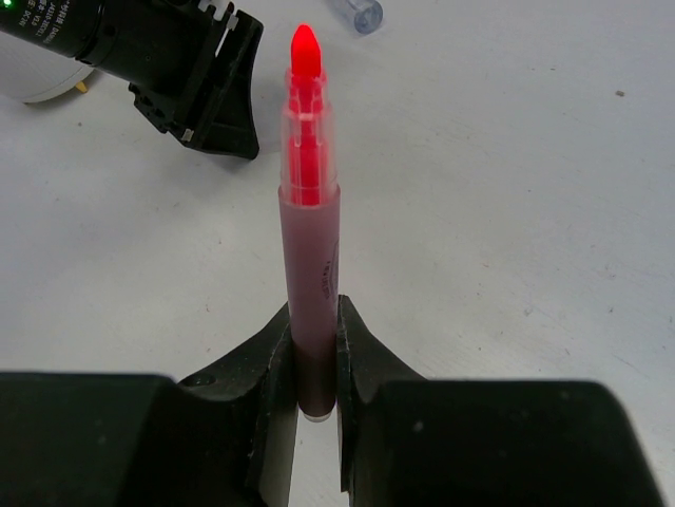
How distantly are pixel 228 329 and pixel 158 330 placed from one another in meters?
0.059

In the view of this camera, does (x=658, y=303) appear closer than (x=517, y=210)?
Yes

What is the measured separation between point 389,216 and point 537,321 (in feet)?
0.412

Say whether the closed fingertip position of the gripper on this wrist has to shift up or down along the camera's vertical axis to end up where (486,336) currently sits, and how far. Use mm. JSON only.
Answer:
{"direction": "down", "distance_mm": 32}

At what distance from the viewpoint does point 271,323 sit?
0.372 feet

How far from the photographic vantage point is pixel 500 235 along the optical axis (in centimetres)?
28.7

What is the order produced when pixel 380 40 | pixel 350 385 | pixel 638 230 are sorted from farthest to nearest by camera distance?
pixel 380 40 → pixel 638 230 → pixel 350 385

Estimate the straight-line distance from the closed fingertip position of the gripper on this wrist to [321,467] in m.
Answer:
0.145

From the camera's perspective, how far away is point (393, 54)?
39.4 cm

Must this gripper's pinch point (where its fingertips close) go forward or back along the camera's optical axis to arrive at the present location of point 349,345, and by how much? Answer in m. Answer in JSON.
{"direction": "back", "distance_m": 0.052}

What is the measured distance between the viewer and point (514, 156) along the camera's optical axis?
31.3cm

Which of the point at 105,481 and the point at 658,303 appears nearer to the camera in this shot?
the point at 105,481

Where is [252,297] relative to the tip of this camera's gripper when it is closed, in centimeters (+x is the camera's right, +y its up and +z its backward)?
(-5.8, -1.2, -16.0)

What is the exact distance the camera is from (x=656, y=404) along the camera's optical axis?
0.730 ft

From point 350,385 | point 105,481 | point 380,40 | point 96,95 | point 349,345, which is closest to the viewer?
point 105,481

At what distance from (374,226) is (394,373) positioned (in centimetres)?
23.8

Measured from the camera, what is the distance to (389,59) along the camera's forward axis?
0.392 m

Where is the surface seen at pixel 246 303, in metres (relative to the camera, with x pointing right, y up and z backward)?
(-0.068, -0.033, -0.309)

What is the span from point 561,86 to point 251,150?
10.37 inches

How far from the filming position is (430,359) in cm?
26.0

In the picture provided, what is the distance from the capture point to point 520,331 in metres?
0.256

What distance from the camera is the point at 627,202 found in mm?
277

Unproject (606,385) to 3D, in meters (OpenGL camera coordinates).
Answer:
(0.153, -0.071, -0.232)

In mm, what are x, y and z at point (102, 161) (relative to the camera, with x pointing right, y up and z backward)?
(-243, 102, -423)

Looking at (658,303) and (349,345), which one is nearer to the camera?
(349,345)

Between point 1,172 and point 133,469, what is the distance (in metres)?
0.568

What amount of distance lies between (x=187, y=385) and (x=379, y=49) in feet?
1.337
